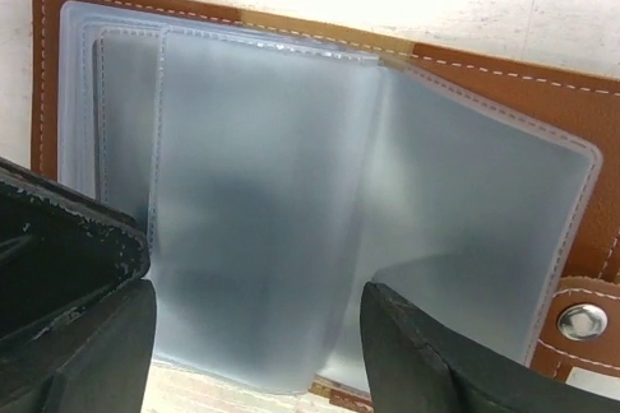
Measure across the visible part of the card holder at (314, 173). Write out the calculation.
True span: about 13.7 cm
Edges: (59, 177), (564, 258)
Span in the image = sqrt((564 - 59)^2 + (258 - 177)^2) = 511 px
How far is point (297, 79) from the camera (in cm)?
13.2
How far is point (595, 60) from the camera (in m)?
0.12
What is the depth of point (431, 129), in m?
0.13
